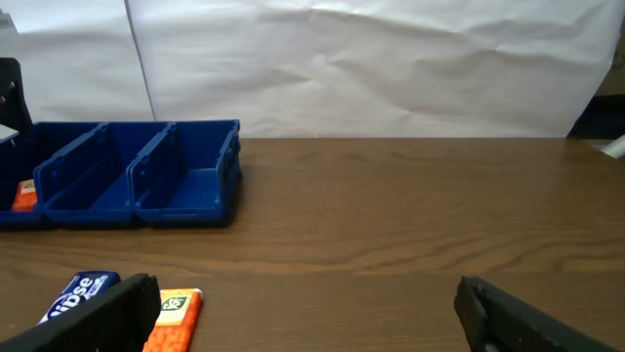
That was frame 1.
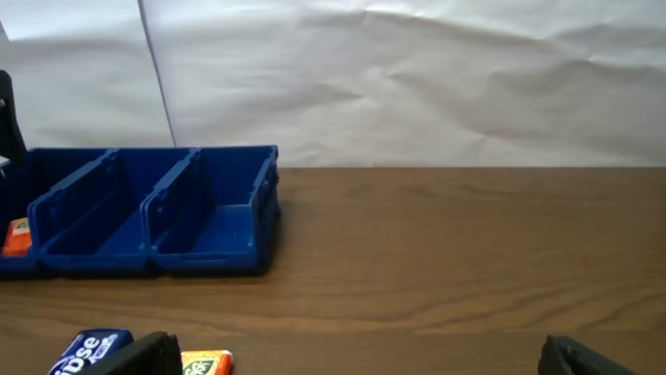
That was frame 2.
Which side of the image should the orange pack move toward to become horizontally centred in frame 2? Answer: Right.
